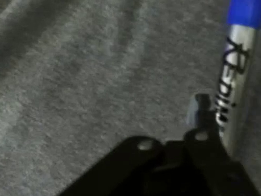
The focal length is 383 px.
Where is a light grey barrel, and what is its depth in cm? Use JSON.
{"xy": [237, 64], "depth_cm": 19.3}
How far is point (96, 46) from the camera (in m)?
0.231
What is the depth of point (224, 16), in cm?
21.6
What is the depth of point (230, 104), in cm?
19.7
